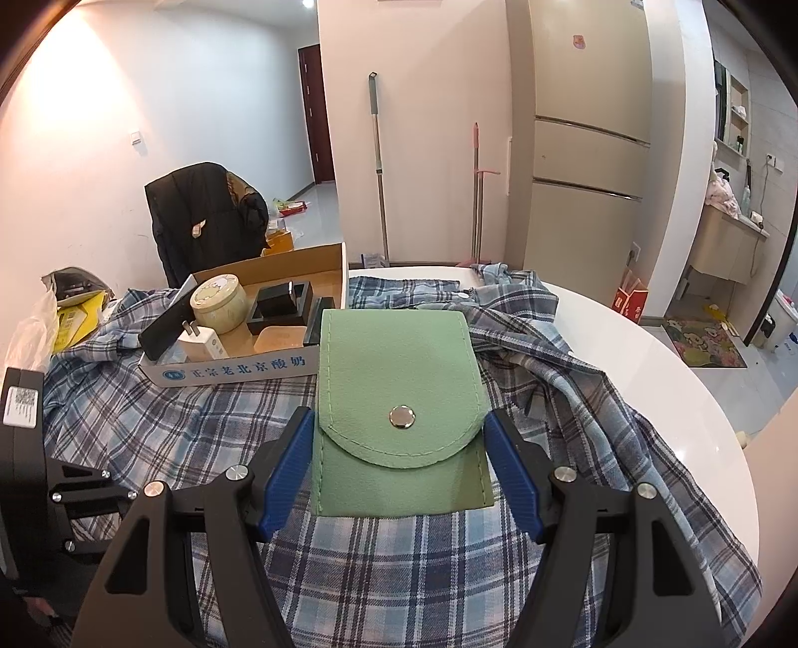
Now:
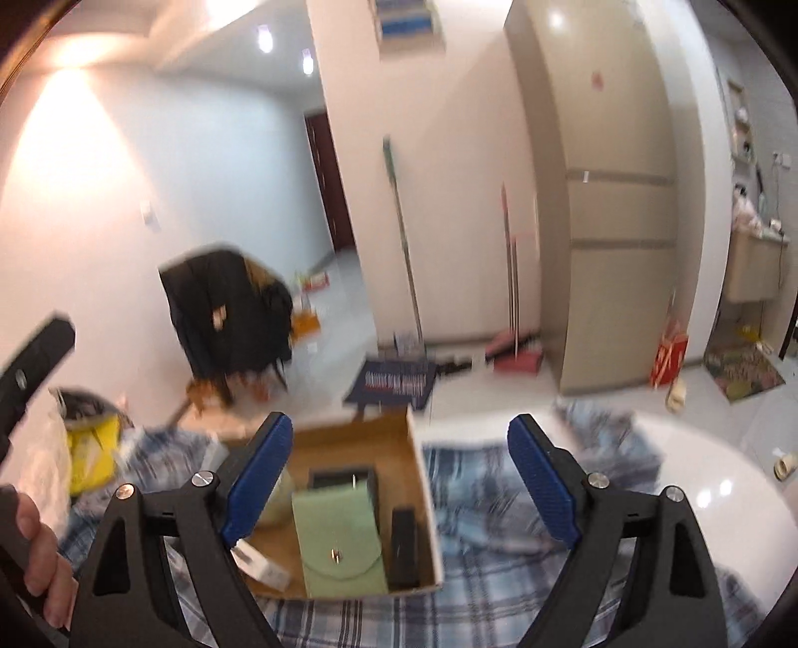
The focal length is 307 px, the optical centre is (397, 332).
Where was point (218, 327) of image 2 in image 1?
[197, 237]
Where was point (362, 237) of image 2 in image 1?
[340, 163]
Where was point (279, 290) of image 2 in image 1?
[257, 202]
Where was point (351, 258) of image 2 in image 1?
[330, 189]
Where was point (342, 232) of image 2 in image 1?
[324, 163]
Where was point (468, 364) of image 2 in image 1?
hidden
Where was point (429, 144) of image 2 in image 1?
[413, 82]
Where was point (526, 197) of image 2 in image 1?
[500, 139]
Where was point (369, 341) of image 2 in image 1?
hidden
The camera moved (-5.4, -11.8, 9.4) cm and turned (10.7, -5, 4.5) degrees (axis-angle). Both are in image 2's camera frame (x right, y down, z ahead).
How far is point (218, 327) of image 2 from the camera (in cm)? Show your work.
Same point in image 1: (197, 237)
Lens distortion: too large to triangulate
Depth ≈ 126.2 cm
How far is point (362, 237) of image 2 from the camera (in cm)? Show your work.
Same point in image 1: (340, 163)
Lens distortion: too large to triangulate
Depth ≈ 153.3 cm
